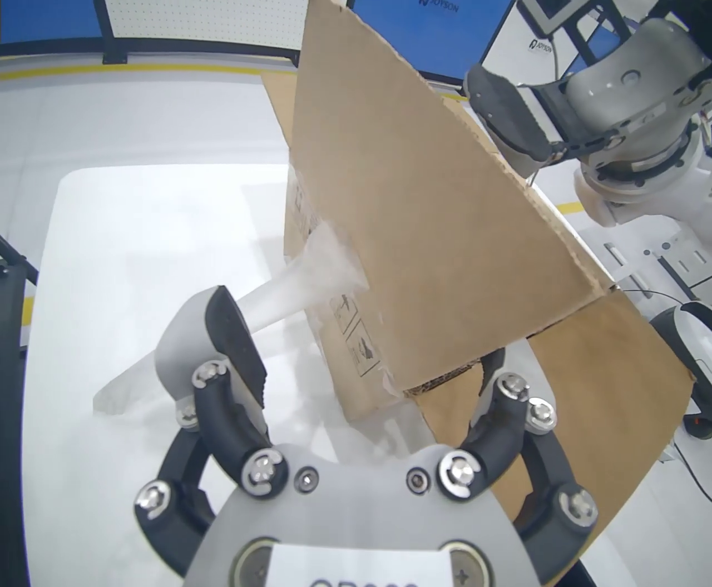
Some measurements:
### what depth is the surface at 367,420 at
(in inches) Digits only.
11.8

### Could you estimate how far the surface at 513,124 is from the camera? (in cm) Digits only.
11.2

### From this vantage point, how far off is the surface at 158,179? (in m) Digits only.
0.379

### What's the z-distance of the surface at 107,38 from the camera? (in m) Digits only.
1.330

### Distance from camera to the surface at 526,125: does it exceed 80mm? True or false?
True

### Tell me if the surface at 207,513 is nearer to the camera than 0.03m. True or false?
False

